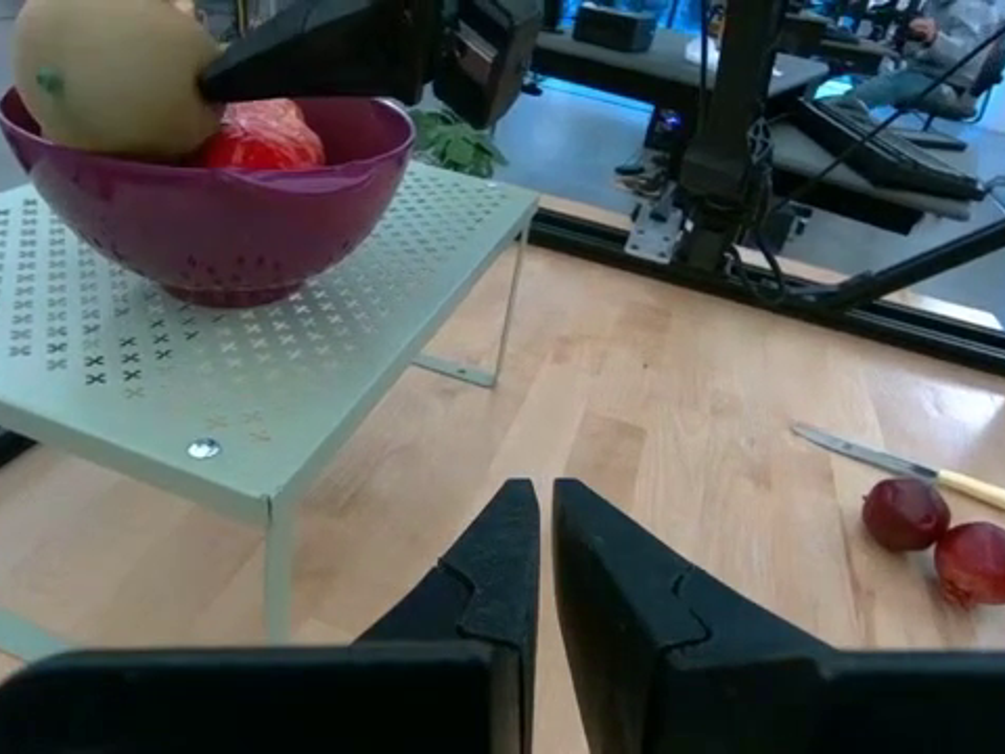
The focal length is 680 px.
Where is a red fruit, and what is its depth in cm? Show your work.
Position in the image: (266, 143)
Edge pixels: (214, 135), (317, 135)
Size in pixels = 317 − 214 = 103 px
Actual size ≈ 3.8 cm
Depth = focal length × actual size / size in pixels = 680 × 3.8 / 103 = 25.1 cm
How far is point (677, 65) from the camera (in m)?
1.130
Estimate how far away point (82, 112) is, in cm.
19.7
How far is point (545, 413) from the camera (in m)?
0.512
